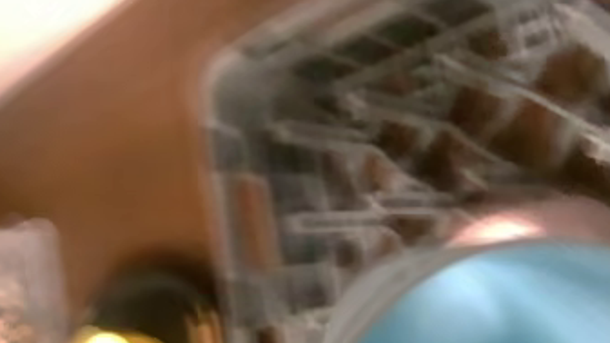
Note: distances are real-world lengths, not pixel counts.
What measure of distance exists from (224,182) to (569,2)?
0.696ft

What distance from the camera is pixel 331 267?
40.1 centimetres

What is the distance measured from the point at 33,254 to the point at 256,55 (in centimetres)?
50.1

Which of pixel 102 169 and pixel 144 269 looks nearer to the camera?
pixel 144 269

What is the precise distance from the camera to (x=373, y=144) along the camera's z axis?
0.38 meters

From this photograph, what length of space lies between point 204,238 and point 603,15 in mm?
357

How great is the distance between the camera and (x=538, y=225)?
30.4 centimetres

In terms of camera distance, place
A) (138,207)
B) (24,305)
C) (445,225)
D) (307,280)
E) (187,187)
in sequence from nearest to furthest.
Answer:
(445,225), (307,280), (187,187), (138,207), (24,305)

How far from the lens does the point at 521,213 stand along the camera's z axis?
0.32 m

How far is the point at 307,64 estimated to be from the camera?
1.222 ft

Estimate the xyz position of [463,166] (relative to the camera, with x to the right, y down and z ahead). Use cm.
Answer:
(9.3, -0.3, 34.3)

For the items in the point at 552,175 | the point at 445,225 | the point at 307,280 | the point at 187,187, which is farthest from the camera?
the point at 187,187

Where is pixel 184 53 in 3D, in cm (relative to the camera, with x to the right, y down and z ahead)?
(-11.1, -10.7, 55.0)

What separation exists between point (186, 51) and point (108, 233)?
218mm

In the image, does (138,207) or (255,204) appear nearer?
(255,204)

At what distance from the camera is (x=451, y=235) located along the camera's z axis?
346 mm

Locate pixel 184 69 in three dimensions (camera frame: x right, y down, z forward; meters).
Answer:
(-0.111, -0.093, 0.550)

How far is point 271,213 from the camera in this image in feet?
1.24

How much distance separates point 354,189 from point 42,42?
500mm

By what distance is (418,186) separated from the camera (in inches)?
14.28

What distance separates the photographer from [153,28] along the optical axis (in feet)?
1.91

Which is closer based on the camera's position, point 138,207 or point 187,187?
point 187,187

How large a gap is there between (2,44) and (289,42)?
494mm
